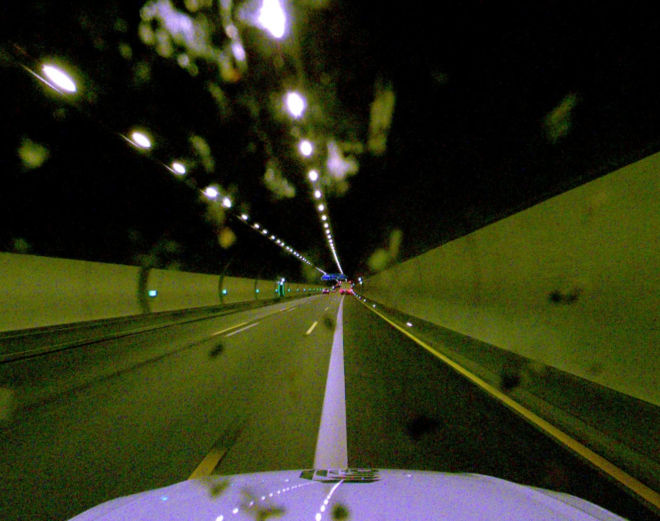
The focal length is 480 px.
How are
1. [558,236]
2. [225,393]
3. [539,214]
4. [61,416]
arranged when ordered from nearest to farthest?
[61,416], [225,393], [558,236], [539,214]

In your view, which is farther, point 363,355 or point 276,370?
point 363,355

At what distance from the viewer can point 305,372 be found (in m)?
8.82

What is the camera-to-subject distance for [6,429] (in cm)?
540

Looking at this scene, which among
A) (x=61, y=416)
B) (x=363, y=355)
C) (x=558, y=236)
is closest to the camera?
(x=61, y=416)

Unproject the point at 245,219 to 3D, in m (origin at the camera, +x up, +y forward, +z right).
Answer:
(3.28, 40.33, -7.00)

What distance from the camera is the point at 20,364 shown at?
34.8 feet

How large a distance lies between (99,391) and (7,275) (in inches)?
566

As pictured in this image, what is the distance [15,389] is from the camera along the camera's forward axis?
774cm

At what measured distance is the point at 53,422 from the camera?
18.6 ft

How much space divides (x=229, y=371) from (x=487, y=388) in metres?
4.65

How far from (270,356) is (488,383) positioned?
5.18m

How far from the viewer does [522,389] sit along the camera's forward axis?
6605mm

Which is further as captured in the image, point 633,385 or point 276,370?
point 276,370

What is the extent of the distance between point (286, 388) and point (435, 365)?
3303 mm

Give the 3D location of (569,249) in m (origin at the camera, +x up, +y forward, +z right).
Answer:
(0.19, 8.36, 4.14)

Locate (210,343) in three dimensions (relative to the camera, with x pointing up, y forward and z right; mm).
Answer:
(-2423, 14075, -3496)

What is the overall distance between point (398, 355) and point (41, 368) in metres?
7.57

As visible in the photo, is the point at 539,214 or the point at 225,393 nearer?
the point at 225,393

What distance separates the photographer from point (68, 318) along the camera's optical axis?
22.4 meters

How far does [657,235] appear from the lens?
604cm

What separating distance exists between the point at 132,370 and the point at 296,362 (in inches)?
126

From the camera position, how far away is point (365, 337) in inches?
598
